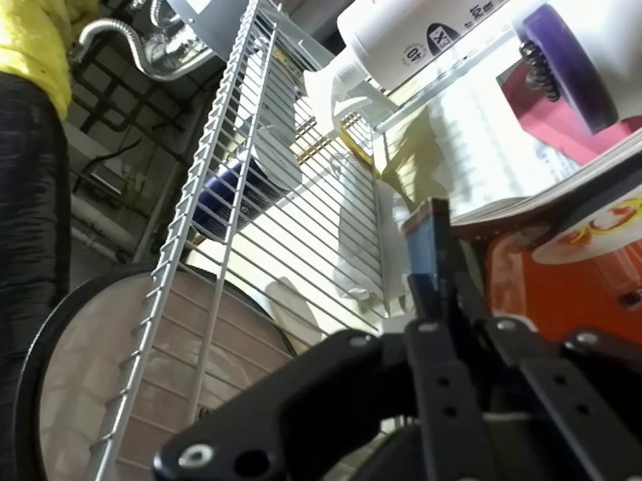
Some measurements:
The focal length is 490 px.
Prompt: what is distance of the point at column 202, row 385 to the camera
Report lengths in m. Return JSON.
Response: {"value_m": 0.349}

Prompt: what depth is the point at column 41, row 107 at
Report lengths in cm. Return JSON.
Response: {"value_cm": 123.3}

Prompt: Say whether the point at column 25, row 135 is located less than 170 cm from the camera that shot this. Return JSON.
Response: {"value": true}

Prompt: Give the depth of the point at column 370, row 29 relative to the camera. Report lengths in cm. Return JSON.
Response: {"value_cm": 42.1}

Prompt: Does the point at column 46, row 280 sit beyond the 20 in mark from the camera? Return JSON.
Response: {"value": true}

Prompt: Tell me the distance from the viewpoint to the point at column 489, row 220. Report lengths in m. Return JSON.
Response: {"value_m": 0.204}

